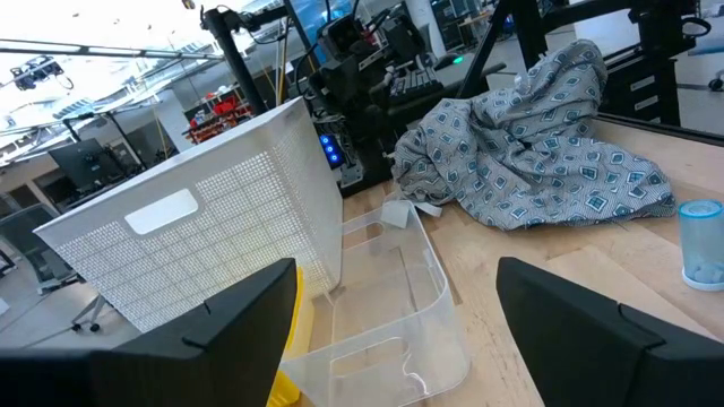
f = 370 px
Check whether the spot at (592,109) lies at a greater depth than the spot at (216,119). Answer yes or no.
no

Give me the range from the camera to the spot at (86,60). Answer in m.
Estimated at 4.585 m.

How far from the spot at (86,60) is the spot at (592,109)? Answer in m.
approx 5.872 m

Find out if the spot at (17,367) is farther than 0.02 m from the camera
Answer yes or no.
yes

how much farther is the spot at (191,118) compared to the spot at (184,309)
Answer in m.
Close to 4.868 m.

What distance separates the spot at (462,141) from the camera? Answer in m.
0.507 m.

